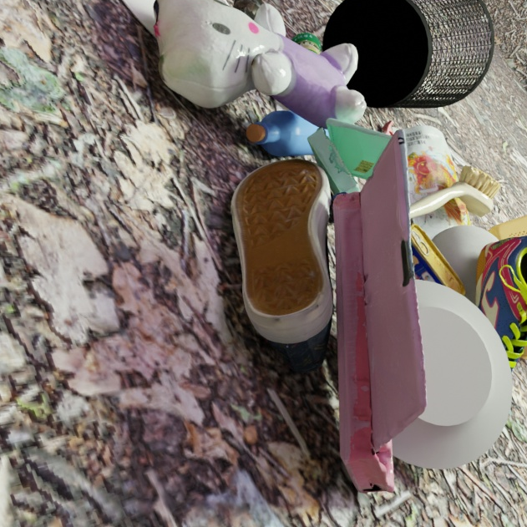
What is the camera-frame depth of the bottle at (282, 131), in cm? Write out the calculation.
Edges: (246, 129), (318, 129)
Physical size parallel to the image plane ≈ 7.5 cm
Apparent size = 318 - 246 = 72 px
Focal length ≈ 770 px
Depth = focal length · physical size / apparent size = 770 · 7.5 / 72 = 80.2 cm
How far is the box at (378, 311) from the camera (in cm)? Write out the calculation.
Edges: (380, 155), (392, 492)
Physical size parallel to the image plane ≈ 25.7 cm
Apparent size = √((392 - 380)² + (492 - 155)²) = 337 px
Depth = focal length · physical size / apparent size = 770 · 25.7 / 337 = 58.7 cm
